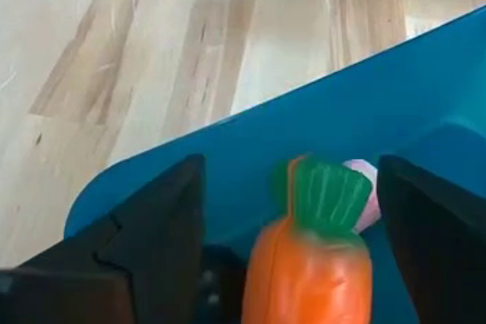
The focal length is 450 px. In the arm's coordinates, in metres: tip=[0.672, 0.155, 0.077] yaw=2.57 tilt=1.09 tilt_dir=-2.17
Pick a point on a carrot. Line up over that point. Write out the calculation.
Carrot: at (306, 263)
Going straight down, the gripper lands at: (291, 226)
Error right in the image ≈ 0.004 m
Error up in the image ≈ -0.012 m
Image right, in the arm's axes = (cos(yaw), sin(yaw)) = (cos(2.57), sin(2.57)) = (-0.841, 0.541)
Image up, in the arm's axes = (-sin(yaw), cos(yaw)) = (-0.541, -0.841)
Move = error right × image right + error up × image up = 0.004 × (-0.841, 0.541) + (-0.012) × (-0.541, -0.841) = (0.003, 0.012) m
New position = tip + move = (0.672, 0.155) + (0.003, 0.012) = (0.675, 0.167) m
Length of the move = √(0.003² + 0.012²) = 0.012 m
Already lined up (within 0.02 m)? 0.012 < 0.02, so yes
